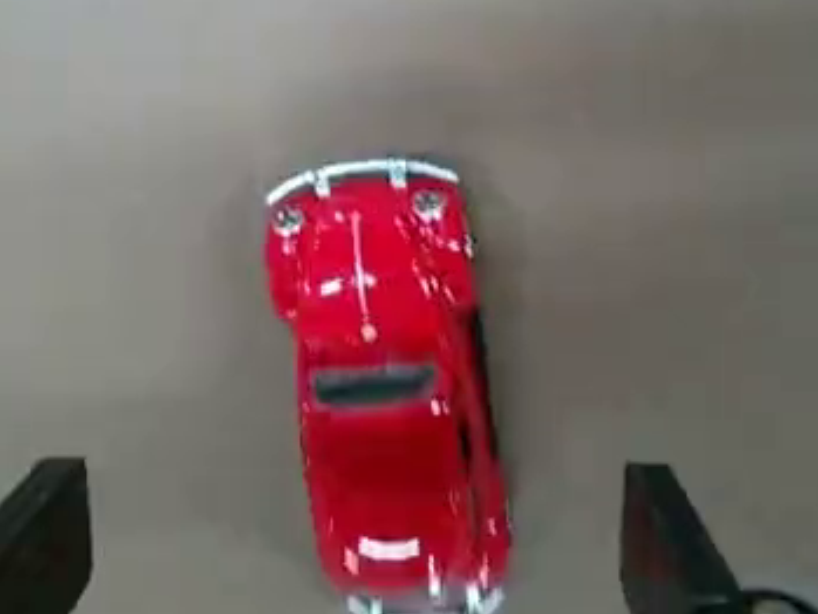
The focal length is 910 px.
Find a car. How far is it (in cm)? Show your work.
Position in the image: (376, 394)
Edge pixels: (297, 410), (488, 384)
Size in the image = sqrt((488 - 297)^2 + (410 - 384)^2) = 193 px
Real size: about 4.2 cm
Depth = focal length * real size / size in the image = 910 * 4.2 / 193 = 19.8 cm
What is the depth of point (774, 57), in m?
0.194
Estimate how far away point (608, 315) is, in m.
0.210
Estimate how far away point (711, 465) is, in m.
0.216
